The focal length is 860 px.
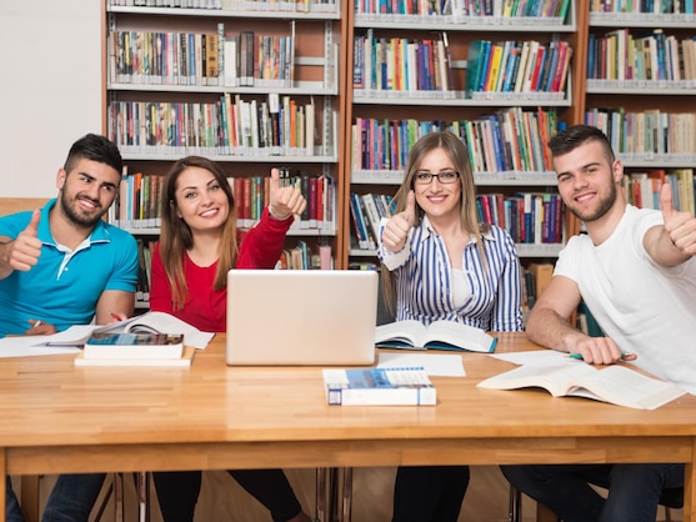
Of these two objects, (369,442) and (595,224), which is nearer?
(369,442)

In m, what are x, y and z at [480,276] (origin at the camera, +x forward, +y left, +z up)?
(2.51, -0.39, -0.05)

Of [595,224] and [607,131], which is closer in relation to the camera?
[595,224]

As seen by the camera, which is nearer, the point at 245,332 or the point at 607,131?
the point at 245,332

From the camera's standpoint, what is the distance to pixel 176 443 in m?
1.43

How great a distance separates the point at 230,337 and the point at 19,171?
2374 millimetres

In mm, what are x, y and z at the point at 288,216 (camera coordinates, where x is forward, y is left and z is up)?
(2482, 173, 128)

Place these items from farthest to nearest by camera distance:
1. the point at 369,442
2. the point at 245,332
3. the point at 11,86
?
1. the point at 11,86
2. the point at 245,332
3. the point at 369,442

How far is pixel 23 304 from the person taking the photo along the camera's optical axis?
2.48 metres

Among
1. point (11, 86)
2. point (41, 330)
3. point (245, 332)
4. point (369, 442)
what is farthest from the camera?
point (11, 86)

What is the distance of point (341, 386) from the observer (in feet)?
5.21

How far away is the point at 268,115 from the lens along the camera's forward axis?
3841 millimetres

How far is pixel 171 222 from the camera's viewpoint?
104 inches

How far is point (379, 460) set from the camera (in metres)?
1.48

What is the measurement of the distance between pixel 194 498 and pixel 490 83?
95.9 inches

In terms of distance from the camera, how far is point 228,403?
5.10 ft

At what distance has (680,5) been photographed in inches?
156

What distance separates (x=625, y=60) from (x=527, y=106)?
0.48 metres

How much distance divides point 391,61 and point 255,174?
82 cm

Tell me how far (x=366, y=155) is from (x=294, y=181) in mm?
348

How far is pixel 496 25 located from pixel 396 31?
47 centimetres

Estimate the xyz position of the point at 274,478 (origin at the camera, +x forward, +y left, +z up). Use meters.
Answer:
(2.29, 0.20, -0.58)

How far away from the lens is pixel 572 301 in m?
2.32
